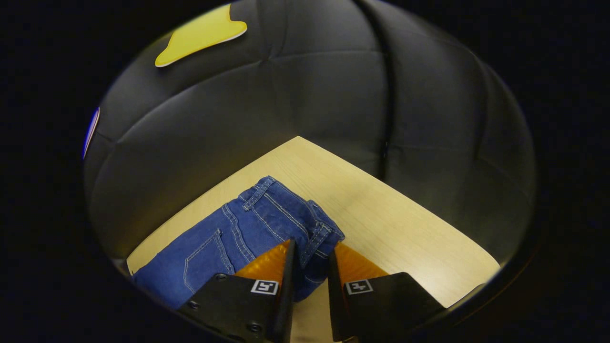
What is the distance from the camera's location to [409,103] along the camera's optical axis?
24.1 cm

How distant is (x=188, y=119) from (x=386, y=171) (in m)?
0.478

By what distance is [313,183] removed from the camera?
0.795ft

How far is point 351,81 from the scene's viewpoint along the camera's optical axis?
258 millimetres

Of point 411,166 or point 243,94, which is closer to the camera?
point 243,94

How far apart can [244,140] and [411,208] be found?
32.6 centimetres

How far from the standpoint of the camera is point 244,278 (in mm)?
62

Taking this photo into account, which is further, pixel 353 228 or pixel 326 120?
pixel 326 120

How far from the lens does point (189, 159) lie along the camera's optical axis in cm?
23.6

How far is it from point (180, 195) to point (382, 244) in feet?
1.308

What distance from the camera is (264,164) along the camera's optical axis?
1.079 ft

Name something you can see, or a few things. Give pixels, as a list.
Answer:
- waist (319, 233)

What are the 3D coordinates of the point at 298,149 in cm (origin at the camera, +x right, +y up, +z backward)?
(-1.6, 6.4, -33.5)

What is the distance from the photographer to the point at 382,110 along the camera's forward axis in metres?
0.307

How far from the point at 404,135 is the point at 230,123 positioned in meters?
0.376

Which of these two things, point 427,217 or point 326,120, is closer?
point 427,217

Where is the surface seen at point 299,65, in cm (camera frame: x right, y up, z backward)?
(-1.3, 22.8, -21.3)

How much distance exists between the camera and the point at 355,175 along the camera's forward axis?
23.3 cm
